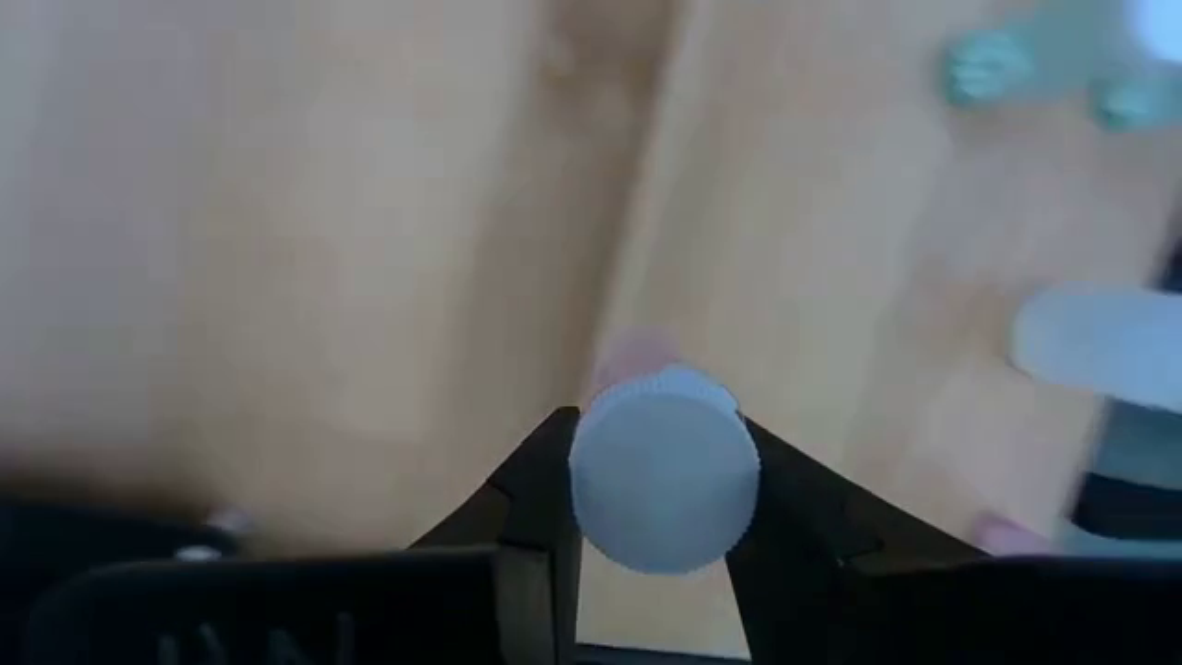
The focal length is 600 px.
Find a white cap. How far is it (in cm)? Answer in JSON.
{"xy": [662, 451], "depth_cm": 8.3}
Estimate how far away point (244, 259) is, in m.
0.204
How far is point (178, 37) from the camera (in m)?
0.189
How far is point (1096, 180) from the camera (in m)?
0.207
